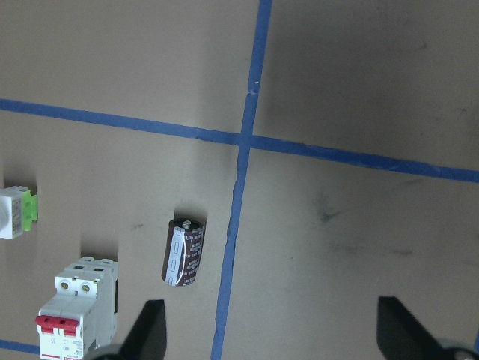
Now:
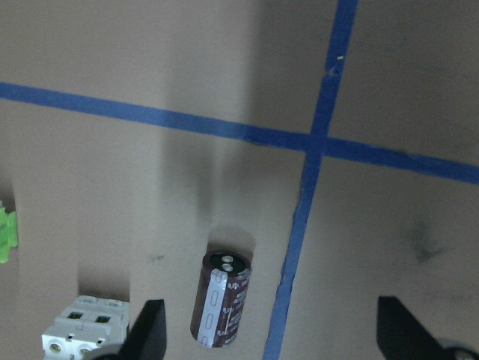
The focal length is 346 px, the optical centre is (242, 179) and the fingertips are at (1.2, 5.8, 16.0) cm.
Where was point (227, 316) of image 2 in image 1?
[186, 261]
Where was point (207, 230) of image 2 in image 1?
[173, 204]
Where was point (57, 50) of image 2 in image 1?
[70, 80]
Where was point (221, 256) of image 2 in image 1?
[182, 221]
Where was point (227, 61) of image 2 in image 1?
[184, 85]
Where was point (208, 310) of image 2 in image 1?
[172, 257]
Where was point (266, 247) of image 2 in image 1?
[216, 215]
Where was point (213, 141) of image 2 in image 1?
[176, 140]
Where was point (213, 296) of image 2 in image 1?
[175, 246]
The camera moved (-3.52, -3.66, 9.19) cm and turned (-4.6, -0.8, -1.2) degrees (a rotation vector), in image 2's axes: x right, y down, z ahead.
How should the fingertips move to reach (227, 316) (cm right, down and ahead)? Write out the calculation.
In image 1: (186, 261)
Lens distortion: small
Without the rotation = (186, 261) rotated by (4.6, 0.8, 1.2) degrees = (190, 231)
Disparity in y = 231 - 316 = -85 px
Pixels from centre = 231 - 179 = 52 px
Depth = (focal length × move down - pixels from centre × move ahead) / disparity = (346 × (-3.66) - 52 × 9.19) / (-85) = (-1266.36 - 477.88) / (-85) = -1744.24 / (-85) = 20.5 cm
Right of the camera = (x - centre x) × depth / focal length = (227 - 242) × 20.5 / 346 = -0.9 cm
Down from the camera = (y - centre y) × depth / focal length = (316 - 179) × 20.5 / 346 = 8.1 cm
Offset = (right, down, depth) - fingertips = (-0.9, 8.1, 20.5) - (1.2, 5.8, 16.0) = (-2.1, 2.3, 4.5) cm
Would the fingertips close on that exact spot? no
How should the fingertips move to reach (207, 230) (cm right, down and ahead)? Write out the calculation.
In image 1: (173, 204)
Lens distortion: small
Without the rotation = (173, 204) rotated by (4.6, 0.8, 1.2) degrees = (178, 175)
Disparity in y = 175 - 230 = -55 px
Pixels from centre = 175 - 179 = -4 px
Depth = (focal length × move down - pixels from centre × move ahead) / disparity = (346 × (-3.66) - (-4) × 9.19) / (-55) = (-1266.36 - (-36.76)) / (-55) = -1229.6 / (-55) = 22.4 cm
Right of the camera = (x - centre x) × depth / focal length = (207 - 242) × 22.4 / 346 = -2.3 cm
Down from the camera = (y - centre y) × depth / focal length = (230 - 179) × 22.4 / 346 = 3.3 cm
Offset = (right, down, depth) - fingertips = (-2.3, 3.3, 22.4) - (1.2, 5.8, 16.0) = (-3.5, -2.5, 6.4) cm
Would the fingertips close on that exact spot? no
